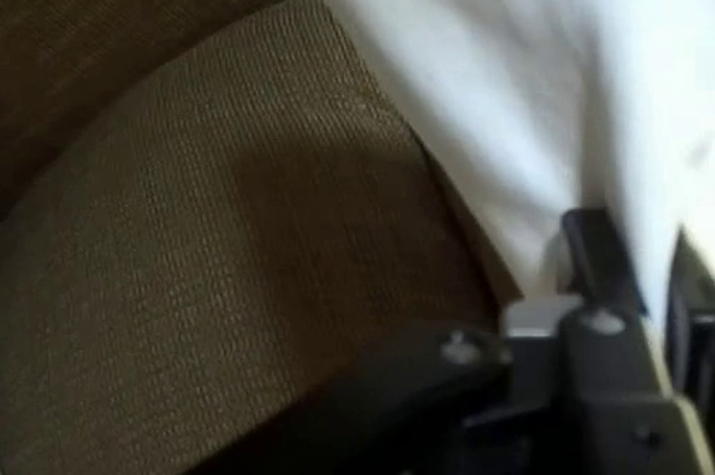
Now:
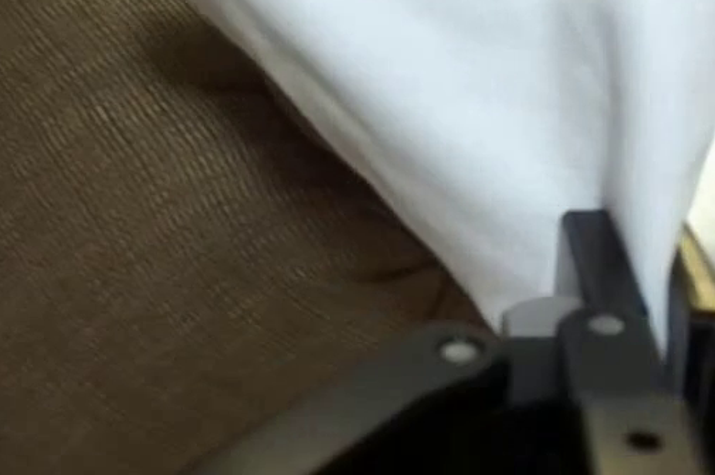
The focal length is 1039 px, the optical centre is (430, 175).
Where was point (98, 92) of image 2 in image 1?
hidden
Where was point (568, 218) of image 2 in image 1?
moved
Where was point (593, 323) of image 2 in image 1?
on the gripper
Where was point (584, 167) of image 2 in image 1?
moved
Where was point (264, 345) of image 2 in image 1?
out of view
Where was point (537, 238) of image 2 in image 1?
moved
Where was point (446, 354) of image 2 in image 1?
on the gripper
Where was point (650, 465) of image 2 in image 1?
on the gripper
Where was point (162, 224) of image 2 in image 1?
out of view
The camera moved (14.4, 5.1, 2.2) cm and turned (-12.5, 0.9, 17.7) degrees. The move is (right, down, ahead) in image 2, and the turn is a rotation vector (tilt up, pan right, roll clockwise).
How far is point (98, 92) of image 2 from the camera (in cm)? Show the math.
Same point in image 1: hidden, so can't triangulate
Estimated depth ≈ 48.1 cm
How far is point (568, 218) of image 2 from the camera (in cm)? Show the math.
Same point in image 1: it moved, so can't triangulate
Estimated depth ≈ 16.3 cm
